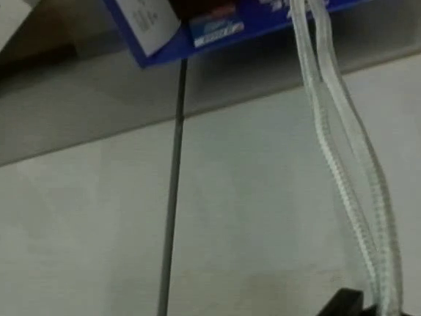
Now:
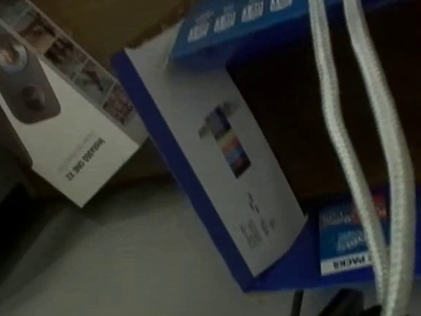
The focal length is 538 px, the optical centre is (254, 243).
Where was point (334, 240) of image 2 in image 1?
[201, 28]
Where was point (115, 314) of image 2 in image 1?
[32, 137]
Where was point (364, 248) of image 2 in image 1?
[225, 26]
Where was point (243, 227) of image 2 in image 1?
[135, 13]
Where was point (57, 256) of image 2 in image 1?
out of view
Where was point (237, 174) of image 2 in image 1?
out of view
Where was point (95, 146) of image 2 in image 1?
out of view
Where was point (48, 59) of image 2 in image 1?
out of view
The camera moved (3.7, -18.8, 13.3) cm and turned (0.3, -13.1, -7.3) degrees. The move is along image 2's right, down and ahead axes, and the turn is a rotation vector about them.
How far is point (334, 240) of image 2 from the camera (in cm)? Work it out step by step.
Match in image 1: (201, 28)
Lens distortion: small
Corrected for the turn = (201, 28) rotated by (-0.3, 13.1, 7.3) degrees = (352, 32)
Parallax in y = 32 - 240 = -208 px
Pixels from centre = 32 - 243 = -211 px
Depth = (focal length * move down - pixels from centre * move ahead) / parallax = (538 * (-18.8) - (-211) * 13.3) / (-208) = (-10114.4 - (-2806.3)) / (-208) = -7308.1 / (-208) = 35.1 cm
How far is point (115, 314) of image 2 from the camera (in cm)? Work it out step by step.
Match in image 1: (32, 137)
Lens distortion: small
Corrected for the turn = (32, 137) rotated by (-0.3, 13.1, 7.3) degrees = (179, 128)
Parallax in y = 128 - 314 = -186 px
Pixels from centre = 128 - 243 = -115 px
Depth = (focal length * move down - pixels from centre * move ahead) / parallax = (538 * (-18.8) - (-115) * 13.3) / (-186) = (-10114.4 - (-1529.5)) / (-186) = -8584.9 / (-186) = 46.2 cm
